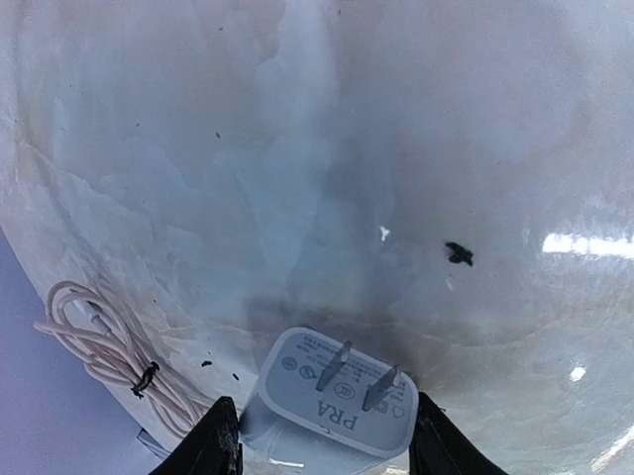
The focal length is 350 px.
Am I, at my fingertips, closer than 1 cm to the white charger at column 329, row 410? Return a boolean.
False

